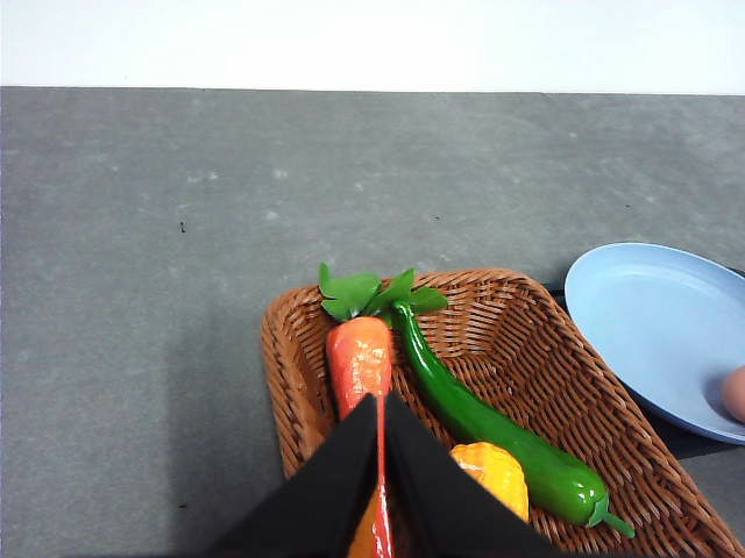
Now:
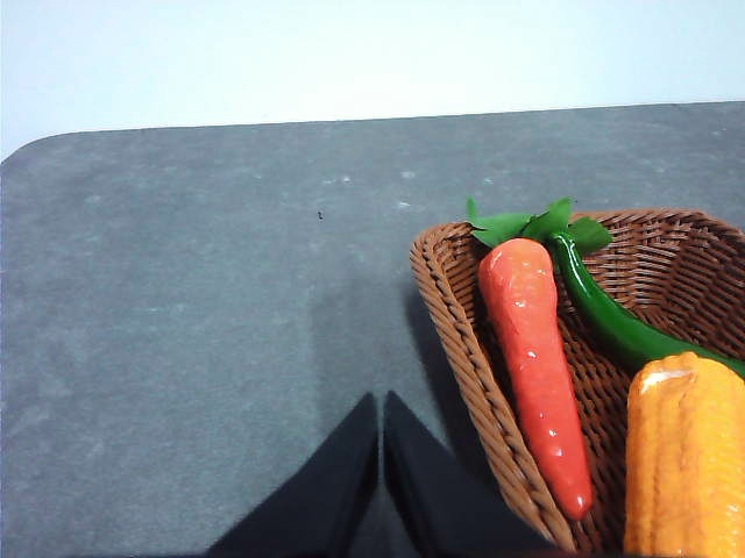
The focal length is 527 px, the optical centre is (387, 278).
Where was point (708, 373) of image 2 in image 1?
[492, 470]
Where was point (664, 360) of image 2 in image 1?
[466, 449]
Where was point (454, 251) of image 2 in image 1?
[307, 316]
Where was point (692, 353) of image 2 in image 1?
[487, 445]
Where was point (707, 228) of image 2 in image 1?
[528, 291]
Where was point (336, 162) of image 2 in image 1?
[204, 151]
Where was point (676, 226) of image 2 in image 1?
[504, 286]
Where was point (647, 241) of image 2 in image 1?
[480, 298]
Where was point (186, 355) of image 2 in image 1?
[33, 417]
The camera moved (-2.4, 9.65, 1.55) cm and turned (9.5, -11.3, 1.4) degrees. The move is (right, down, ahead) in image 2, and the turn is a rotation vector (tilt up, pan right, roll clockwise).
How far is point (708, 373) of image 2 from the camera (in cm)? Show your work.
Same point in image 1: (492, 470)
Lens distortion: small
Corrected for the turn = (492, 470) rotated by (-9.5, 11.3, -1.4) degrees = (627, 589)
Disparity in y = 589 − 373 = 216 px
Pixels from centre = 589 − 278 = 311 px
Depth = (focal length × move down − pixels from centre × move ahead) / disparity = (527 × 9.65 − 311 × 1.55) / 216 = (5085.55 − 482.05) / 216 = 4603.5 / 216 = 21.3 cm
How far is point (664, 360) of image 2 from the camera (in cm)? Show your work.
Same point in image 1: (466, 449)
Lens distortion: small
Corrected for the turn = (466, 449) rotated by (-9.5, 11.3, -1.4) degrees = (594, 561)
Disparity in y = 561 − 360 = 201 px
Pixels from centre = 561 − 278 = 283 px
Depth = (focal length × move down − pixels from centre × move ahead) / disparity = (527 × 9.65 − 283 × 1.55) / 201 = (5085.55 − 438.65) / 201 = 4646.9 / 201 = 23.1 cm
